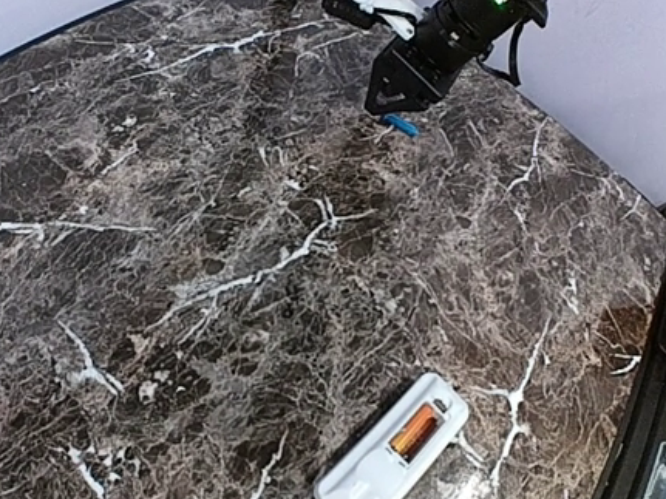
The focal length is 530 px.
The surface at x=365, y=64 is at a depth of 612 millimeters.
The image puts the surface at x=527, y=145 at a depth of 622 millimeters.
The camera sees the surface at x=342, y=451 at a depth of 350 millimeters.
